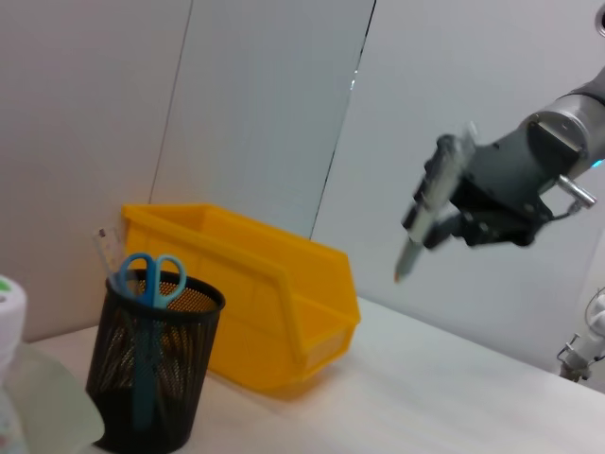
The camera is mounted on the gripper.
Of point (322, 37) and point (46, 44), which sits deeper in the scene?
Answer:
Point (322, 37)
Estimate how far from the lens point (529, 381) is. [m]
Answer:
Approximately 0.731 m
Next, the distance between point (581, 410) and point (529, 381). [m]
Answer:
Approximately 0.068 m
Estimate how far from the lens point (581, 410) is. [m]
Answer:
Approximately 0.681 m
